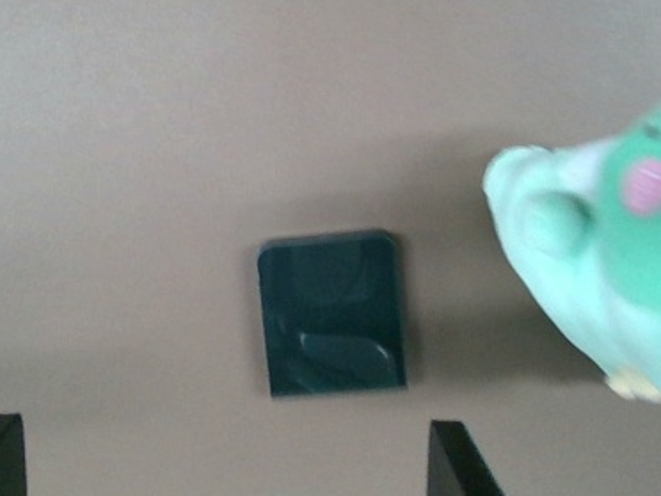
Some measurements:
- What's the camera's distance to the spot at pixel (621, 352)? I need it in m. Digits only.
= 0.261
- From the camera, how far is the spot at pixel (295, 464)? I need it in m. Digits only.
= 0.391
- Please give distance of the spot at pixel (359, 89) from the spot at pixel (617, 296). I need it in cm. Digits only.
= 17.2
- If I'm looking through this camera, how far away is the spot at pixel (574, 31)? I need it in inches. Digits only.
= 13.8
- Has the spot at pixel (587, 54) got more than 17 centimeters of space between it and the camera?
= yes
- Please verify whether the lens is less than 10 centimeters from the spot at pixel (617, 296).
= no
